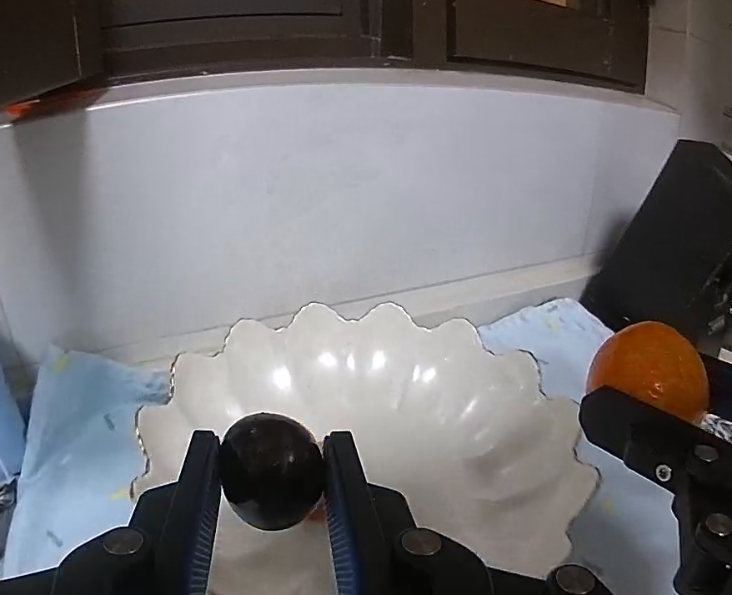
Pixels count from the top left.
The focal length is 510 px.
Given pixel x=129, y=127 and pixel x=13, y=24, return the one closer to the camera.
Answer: pixel x=13, y=24
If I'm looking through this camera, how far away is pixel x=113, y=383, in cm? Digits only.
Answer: 34.9
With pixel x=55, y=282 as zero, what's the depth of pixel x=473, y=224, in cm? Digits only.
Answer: 15.9
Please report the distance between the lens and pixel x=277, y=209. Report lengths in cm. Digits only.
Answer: 37.6
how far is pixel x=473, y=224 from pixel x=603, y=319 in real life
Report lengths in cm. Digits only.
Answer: 20.3
